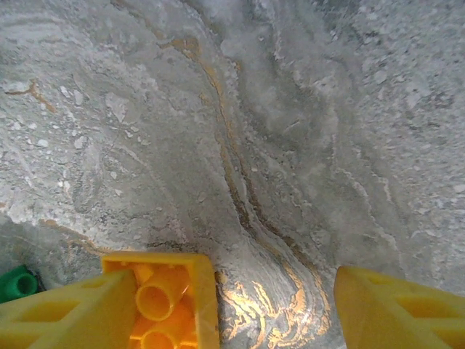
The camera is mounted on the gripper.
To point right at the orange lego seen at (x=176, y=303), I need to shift 1.9 cm to the left and 0.4 cm down.
